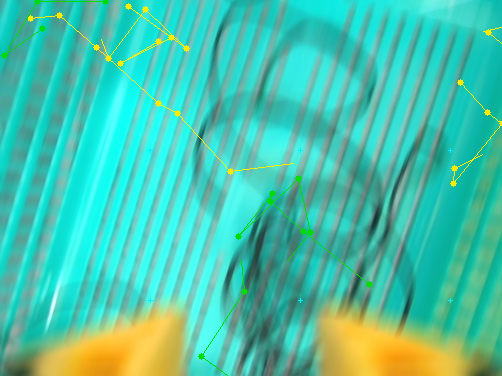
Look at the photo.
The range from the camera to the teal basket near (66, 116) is 17 cm.
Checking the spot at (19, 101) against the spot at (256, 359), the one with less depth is the spot at (19, 101).
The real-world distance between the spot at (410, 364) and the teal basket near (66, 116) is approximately 18 cm.
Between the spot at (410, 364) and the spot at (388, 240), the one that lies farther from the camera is the spot at (388, 240).
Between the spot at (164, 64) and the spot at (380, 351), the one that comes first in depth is the spot at (380, 351).
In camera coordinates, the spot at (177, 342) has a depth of 8 cm.
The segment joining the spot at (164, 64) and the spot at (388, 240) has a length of 16 cm.
